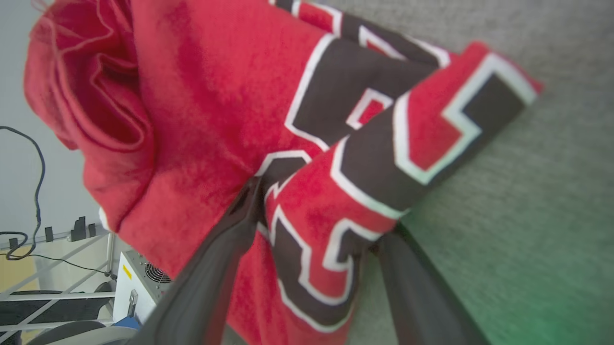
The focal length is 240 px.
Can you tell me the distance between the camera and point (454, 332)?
5.2cm
